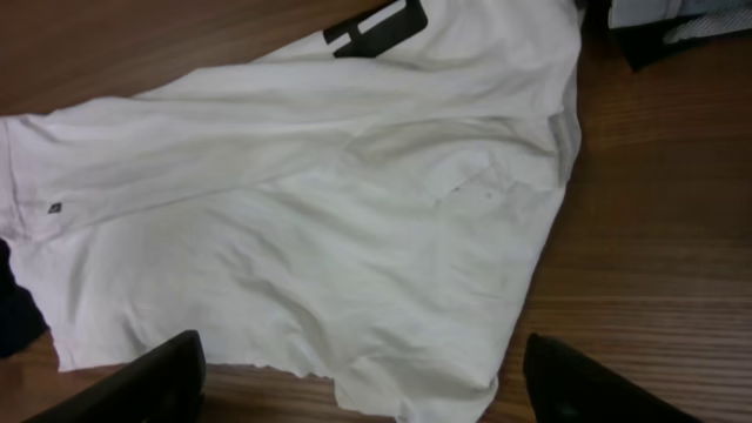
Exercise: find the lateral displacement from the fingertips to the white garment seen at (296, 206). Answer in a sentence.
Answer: To line the gripper up with the white garment, it needs to move 7.7 centimeters left.
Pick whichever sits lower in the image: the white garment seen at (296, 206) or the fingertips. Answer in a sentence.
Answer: In the image, the fingertips appear lower than the white garment seen at (296, 206).
